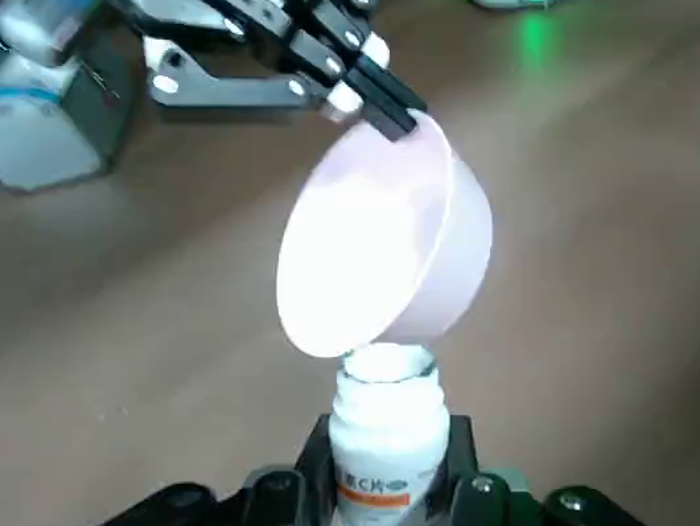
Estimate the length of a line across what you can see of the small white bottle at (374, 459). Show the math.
True size ≈ 2.7 cm
Endpoints: (334, 459), (443, 459)
Size in the image = 443 − 334 = 109 px
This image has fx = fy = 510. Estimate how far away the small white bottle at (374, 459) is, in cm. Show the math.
Depth = focal length × true size ÷ size in the image = 510 × 2.7 ÷ 109 = 12.6 cm
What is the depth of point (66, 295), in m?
0.634
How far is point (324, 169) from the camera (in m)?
0.274
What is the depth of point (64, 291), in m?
0.639
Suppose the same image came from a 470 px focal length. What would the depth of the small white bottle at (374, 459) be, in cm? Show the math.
Depth = focal length × true size ÷ size in the image = 470 × 2.7 ÷ 109 = 11.6 cm
